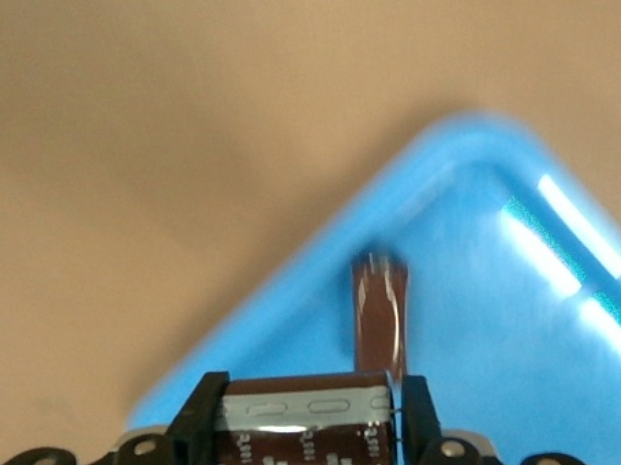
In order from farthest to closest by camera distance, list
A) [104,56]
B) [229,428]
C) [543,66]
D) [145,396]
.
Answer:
[145,396]
[104,56]
[543,66]
[229,428]

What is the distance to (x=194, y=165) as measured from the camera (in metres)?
0.275

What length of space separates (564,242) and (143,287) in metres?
0.219

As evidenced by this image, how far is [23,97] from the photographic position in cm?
27.9

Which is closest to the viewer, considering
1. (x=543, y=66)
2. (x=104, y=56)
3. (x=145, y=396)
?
(x=543, y=66)

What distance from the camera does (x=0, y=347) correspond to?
0.310m

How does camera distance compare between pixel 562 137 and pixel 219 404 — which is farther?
pixel 562 137

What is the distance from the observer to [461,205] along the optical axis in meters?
0.257

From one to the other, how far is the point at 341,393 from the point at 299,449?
0.017 metres

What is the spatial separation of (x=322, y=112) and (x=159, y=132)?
0.084 metres

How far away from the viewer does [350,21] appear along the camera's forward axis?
0.250 metres

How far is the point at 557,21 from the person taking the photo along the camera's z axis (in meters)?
0.238

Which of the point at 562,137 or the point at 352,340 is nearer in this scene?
the point at 562,137

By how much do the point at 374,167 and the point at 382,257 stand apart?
4.5 centimetres

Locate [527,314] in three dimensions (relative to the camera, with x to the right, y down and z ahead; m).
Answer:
(0.111, 0.042, 0.264)

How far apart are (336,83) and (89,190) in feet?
0.462

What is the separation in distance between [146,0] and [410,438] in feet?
0.773

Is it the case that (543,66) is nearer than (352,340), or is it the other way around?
(543,66)

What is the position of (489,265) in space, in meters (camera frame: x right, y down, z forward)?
(0.090, 0.017, 0.262)

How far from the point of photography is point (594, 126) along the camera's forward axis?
0.245m

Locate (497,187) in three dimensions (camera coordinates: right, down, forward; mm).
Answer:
(91, -22, 252)

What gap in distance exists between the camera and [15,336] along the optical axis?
30.7cm

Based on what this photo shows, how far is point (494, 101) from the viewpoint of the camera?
0.249 m
